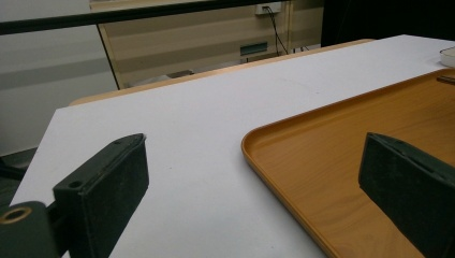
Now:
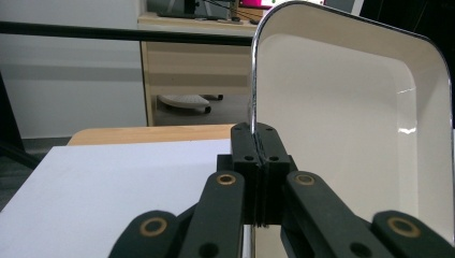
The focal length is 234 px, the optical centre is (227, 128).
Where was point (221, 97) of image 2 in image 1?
hidden
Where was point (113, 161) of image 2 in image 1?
[118, 107]
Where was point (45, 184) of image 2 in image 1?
[64, 131]
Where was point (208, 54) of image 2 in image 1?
[171, 29]
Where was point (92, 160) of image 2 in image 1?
[99, 110]
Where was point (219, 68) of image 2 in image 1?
[185, 41]
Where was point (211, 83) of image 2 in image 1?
[181, 58]
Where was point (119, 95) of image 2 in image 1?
[91, 89]
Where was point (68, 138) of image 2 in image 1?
hidden
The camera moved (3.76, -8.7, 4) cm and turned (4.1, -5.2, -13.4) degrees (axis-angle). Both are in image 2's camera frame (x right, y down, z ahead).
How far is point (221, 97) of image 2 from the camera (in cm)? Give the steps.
In image 1: hidden, so can't triangulate
Depth: about 224.0 cm
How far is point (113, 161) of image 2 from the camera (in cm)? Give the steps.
In image 1: (118, 107)
Lens distortion: small
With the camera's turn undone = (118, 107) rotated by (-4.1, 5.2, 13.4) degrees = (149, 103)
Parallax in y = 103 - 161 = -58 px
Pixels from centre = 103 - 128 = -25 px
Depth = (focal length * move down - pixels from centre * move ahead) / parallax = (234 * (-8.7) - (-25) * 4) / (-58) = (-2035.8 - (-100)) / (-58) = -1935.8 / (-58) = 33.4 cm
